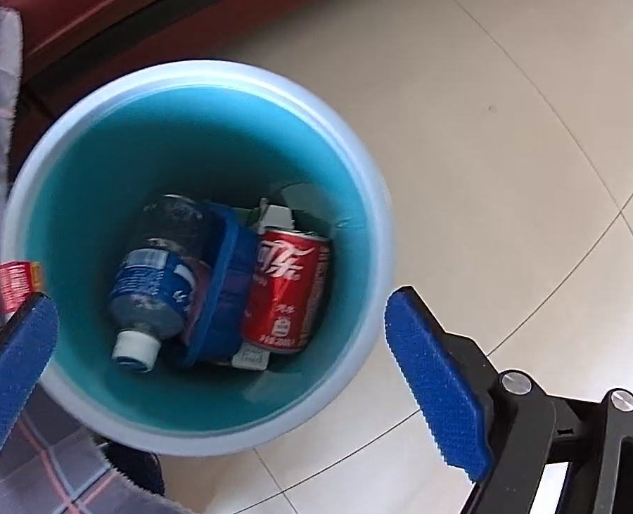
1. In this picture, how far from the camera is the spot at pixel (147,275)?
30 centimeters
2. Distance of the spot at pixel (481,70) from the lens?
74 centimeters
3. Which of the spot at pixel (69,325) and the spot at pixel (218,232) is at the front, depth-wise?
the spot at pixel (69,325)
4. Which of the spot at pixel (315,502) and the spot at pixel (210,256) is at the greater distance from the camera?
the spot at pixel (315,502)
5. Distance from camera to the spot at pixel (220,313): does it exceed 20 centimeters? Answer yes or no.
yes
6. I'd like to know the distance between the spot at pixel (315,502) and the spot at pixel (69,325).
51 centimeters
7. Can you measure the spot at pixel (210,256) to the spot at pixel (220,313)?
5 centimeters
